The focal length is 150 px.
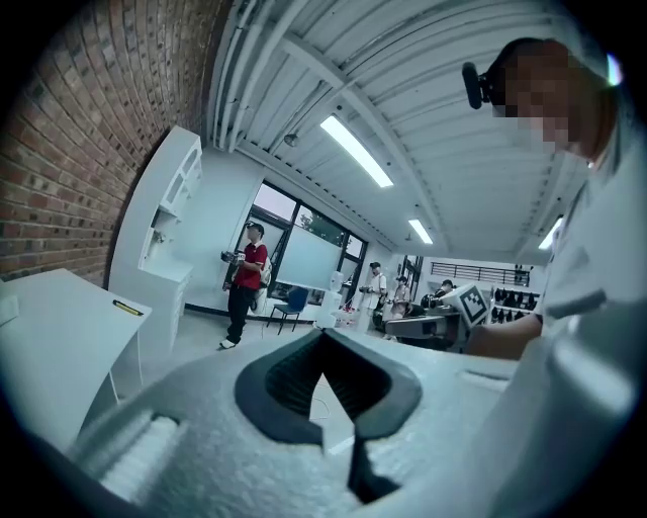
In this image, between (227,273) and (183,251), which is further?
(227,273)

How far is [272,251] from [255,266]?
134.1 cm

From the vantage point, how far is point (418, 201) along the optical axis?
2.417m

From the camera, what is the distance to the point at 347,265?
4.280 meters

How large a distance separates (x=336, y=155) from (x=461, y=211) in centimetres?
237.6

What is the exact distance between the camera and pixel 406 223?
327.4cm

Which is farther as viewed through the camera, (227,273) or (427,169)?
(227,273)

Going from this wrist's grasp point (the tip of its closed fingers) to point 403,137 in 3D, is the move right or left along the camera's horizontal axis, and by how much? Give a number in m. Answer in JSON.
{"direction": "right", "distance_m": 0.930}

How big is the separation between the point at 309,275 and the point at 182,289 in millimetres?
2607

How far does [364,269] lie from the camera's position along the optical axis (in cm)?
453.0

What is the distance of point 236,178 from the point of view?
2.152 m

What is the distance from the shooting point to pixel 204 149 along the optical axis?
174.1 cm

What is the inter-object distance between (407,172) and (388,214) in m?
1.623

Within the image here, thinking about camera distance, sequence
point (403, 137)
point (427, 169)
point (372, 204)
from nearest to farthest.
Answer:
point (403, 137) < point (427, 169) < point (372, 204)

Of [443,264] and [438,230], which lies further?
[443,264]

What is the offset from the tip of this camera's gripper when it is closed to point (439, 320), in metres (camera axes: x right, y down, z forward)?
(0.184, 0.052, 0.096)

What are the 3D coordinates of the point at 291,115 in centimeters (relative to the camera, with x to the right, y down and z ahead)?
(-40.0, -182.0, 154.3)

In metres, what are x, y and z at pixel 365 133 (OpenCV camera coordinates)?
(0.520, -1.504, 1.529)

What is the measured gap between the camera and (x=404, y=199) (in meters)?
2.524

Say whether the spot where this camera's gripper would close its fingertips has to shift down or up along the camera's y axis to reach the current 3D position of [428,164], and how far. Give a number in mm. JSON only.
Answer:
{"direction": "up", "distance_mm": 1263}

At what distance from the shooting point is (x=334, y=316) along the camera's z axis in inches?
123.02

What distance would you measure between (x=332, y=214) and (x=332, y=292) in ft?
6.009

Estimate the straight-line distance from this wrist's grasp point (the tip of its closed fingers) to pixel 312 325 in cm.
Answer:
350.1

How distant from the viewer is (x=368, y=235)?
13.821 feet

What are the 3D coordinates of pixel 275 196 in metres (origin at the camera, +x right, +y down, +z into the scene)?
(-0.955, -1.211, 2.909)

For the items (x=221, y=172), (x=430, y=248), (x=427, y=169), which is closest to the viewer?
(x=427, y=169)

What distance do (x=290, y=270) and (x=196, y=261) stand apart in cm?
177.8
